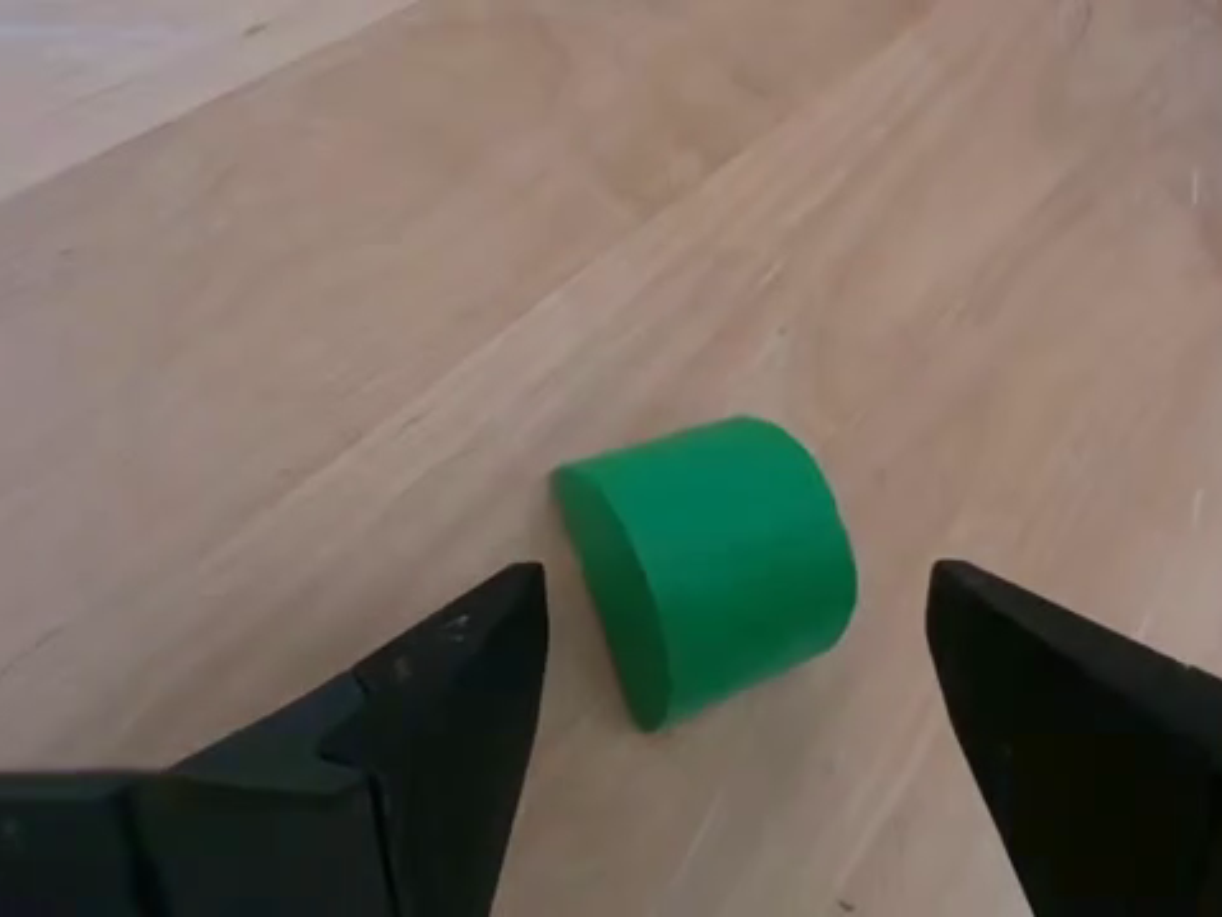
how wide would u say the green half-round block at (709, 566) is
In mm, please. The green half-round block at (709, 566): about 34mm.
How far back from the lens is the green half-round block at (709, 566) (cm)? 10.0cm, roughly.
